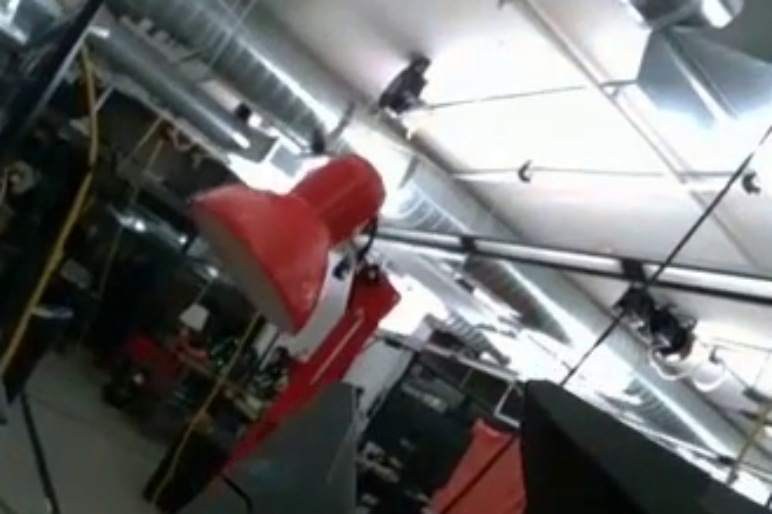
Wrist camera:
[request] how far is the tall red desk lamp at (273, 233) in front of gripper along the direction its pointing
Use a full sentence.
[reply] In the gripper's forward direction, the gap from the tips to the tall red desk lamp at (273, 233) measures 388 millimetres.
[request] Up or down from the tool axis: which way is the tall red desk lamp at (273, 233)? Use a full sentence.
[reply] To aim directly at the tall red desk lamp at (273, 233), the end effector must shift, in its own frame, down.
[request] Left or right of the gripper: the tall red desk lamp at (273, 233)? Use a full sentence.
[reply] From the hand's current position, the tall red desk lamp at (273, 233) is to the left.
